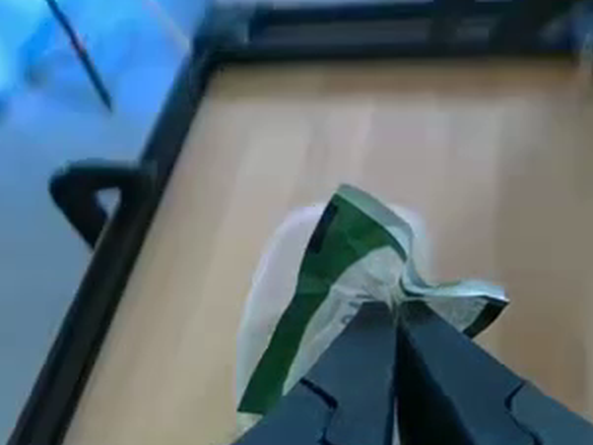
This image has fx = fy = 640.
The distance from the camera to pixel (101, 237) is 481 millimeters.
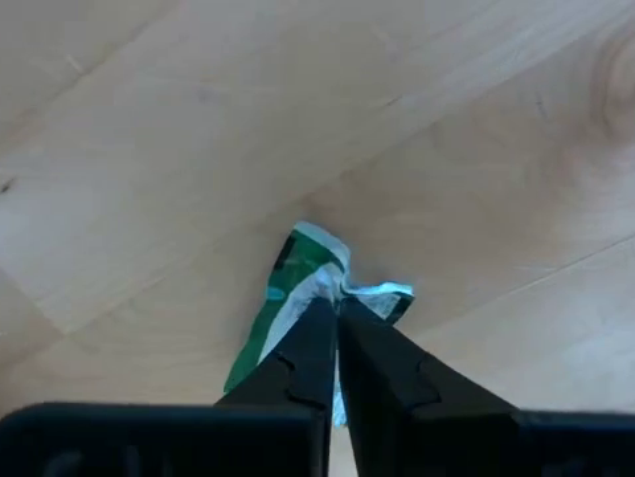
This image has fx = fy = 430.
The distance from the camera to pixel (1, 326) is 117 millimeters.
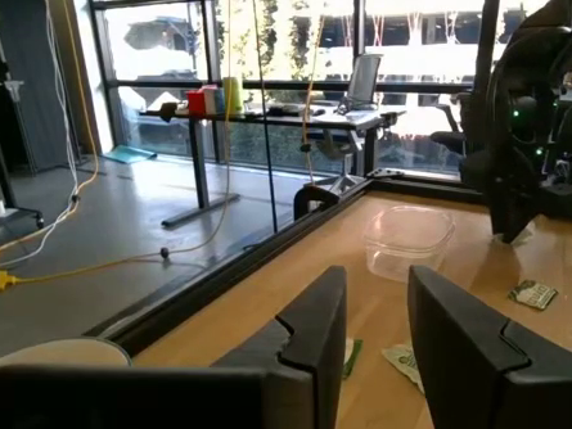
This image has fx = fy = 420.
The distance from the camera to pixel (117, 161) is 4399 millimeters.
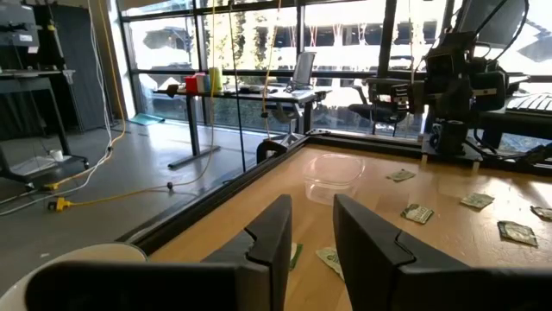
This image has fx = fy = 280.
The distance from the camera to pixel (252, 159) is 2786 millimeters.
